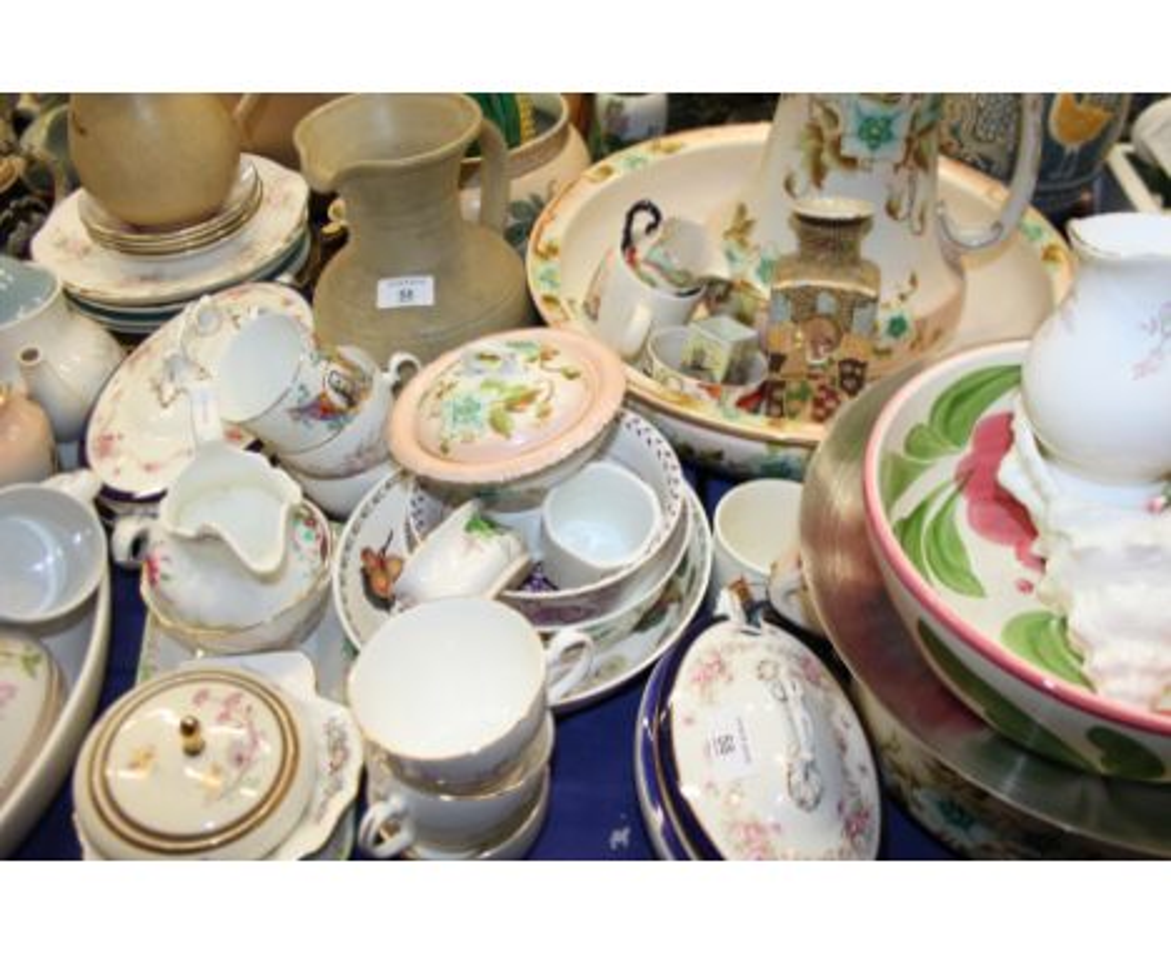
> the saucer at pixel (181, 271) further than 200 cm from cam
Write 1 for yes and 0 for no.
0
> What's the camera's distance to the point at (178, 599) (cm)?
Estimated at 89.8 cm.
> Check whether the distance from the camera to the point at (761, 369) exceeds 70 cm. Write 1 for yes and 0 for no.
1
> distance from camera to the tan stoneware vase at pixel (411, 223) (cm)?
Estimated at 103.5 cm.
